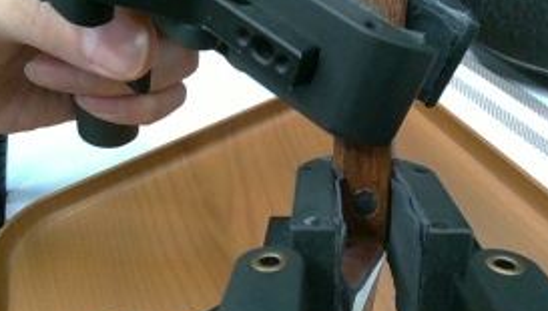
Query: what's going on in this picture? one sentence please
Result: a hand holds a black gripper-like device around a brown wooden piece, which also sits between the black jaws of the camera's own gripper, above a wood-look tray.
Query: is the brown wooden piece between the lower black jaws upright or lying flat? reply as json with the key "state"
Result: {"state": "upright"}
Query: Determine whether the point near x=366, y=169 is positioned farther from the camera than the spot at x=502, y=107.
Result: no
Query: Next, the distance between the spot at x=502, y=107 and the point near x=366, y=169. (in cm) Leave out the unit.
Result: 22.2
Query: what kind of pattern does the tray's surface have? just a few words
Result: light brown wood grain
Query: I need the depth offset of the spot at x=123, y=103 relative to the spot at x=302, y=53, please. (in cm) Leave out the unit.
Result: 9.4
